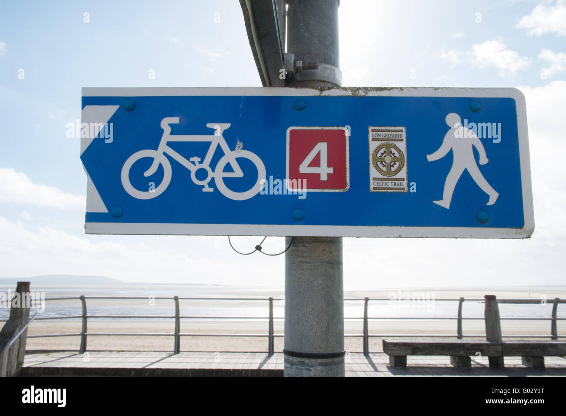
Prompt: What's the depth of the wire cable in this frame?
A: 66.0 centimeters B: 33.3 centimeters
Response: A

Prompt: What's the depth of the spot at <449, 207> in this frame?
A: 35.9 centimeters B: 58.3 centimeters
Response: B

Prompt: What's the depth of the spot at <195, 223> in this frame?
A: 89.3 centimeters B: 58.5 centimeters
Response: B

Prompt: What's the depth of the spot at <299, 270> in this frame?
A: 34.6 centimeters B: 61.3 centimeters C: 19.5 centimeters
Response: B

Prompt: What's the depth of the spot at <157, 168> in this frame?
A: 60.4 centimeters B: 37.5 centimeters
Response: A

